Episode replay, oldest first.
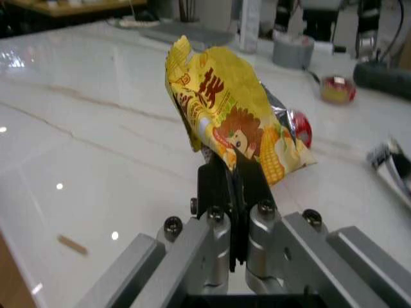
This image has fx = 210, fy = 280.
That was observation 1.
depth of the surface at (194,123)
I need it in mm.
Roughly 130 millimetres.

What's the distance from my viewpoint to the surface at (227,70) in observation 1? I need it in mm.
Roughly 134 millimetres.

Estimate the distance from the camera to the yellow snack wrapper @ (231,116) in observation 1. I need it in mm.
Roughly 133 millimetres.

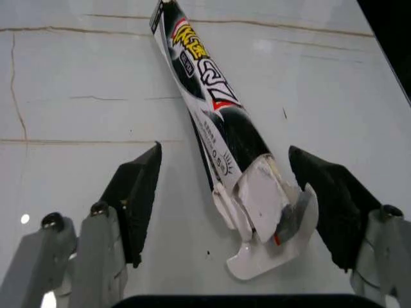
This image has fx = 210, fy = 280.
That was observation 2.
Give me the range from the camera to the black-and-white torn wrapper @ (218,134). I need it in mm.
Roughly 121 millimetres.

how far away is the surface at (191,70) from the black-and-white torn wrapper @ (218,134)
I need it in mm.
Roughly 45 millimetres.

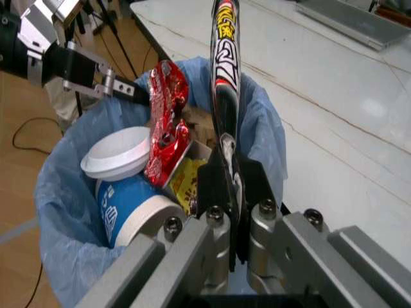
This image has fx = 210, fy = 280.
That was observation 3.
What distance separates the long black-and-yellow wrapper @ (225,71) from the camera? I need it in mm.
Roughly 138 millimetres.

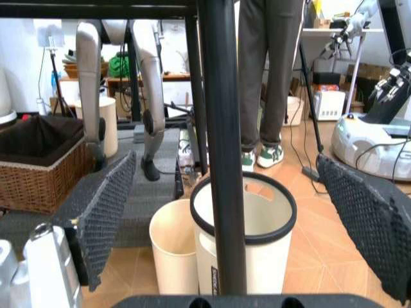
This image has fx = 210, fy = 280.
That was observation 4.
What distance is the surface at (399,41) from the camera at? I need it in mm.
Roughly 1358 millimetres.

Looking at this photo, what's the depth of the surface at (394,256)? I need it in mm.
Roughly 80 millimetres.

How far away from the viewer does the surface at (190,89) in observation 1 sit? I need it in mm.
Roughly 136 millimetres.

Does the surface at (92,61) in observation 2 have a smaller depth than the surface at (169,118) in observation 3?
Yes.

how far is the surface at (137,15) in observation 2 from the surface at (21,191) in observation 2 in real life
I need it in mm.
Roughly 178 millimetres.

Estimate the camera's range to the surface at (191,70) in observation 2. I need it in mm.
Roughly 144 millimetres.

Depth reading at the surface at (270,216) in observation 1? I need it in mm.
Roughly 92 millimetres.

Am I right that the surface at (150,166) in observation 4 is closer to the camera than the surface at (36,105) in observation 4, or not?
Yes.

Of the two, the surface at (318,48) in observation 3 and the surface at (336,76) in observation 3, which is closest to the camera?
The surface at (336,76) in observation 3.

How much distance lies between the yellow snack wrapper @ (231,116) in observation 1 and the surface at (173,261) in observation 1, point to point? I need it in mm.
Roughly 84 millimetres.

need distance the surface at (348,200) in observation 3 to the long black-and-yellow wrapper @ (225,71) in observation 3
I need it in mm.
Roughly 255 millimetres.

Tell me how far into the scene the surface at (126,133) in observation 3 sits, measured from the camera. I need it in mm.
Roughly 259 millimetres.

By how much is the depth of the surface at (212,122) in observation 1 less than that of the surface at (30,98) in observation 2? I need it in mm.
24 millimetres.

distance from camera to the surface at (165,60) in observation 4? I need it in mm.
Roughly 2349 millimetres.

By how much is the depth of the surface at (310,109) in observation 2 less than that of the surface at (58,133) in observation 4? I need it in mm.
1053 millimetres.

